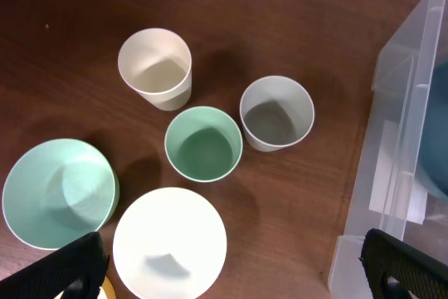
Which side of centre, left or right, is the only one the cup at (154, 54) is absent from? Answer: right
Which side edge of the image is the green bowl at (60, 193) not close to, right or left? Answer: right
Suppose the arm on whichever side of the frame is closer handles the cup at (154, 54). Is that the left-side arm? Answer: yes
